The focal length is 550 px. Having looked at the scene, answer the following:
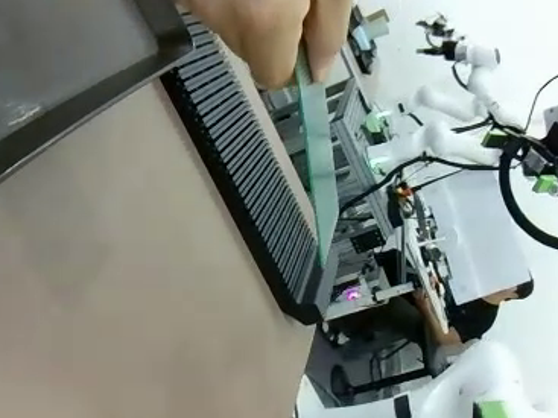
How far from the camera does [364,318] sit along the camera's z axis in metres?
3.31

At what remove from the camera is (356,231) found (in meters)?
2.63

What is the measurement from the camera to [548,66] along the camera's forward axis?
3.88 meters

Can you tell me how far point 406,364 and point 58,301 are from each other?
3.41 metres

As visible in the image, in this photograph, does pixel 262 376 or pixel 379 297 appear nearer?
pixel 262 376

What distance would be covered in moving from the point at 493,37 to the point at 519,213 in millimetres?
3590

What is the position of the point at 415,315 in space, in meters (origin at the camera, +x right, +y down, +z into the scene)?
(0.831, 0.632, 3.223)

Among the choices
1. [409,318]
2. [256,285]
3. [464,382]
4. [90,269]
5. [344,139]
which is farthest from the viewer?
[409,318]

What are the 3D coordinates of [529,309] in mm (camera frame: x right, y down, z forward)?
(1899, 717, 3822)

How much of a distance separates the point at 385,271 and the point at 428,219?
1.288ft

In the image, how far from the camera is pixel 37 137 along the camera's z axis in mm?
365

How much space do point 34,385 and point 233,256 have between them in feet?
1.14

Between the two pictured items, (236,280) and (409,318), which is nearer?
(236,280)

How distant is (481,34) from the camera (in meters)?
3.89

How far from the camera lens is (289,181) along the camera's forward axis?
91.1 centimetres

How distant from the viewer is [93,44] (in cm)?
48.3

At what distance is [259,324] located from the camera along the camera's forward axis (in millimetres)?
641

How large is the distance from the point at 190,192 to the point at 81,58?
0.20 metres

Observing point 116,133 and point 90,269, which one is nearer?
point 90,269

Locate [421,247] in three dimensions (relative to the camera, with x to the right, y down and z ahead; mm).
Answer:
(702, 178, 2643)

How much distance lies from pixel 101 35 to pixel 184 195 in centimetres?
19.0

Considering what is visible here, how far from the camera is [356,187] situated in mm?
2448

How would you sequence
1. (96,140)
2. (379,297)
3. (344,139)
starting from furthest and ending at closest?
1. (379,297)
2. (344,139)
3. (96,140)
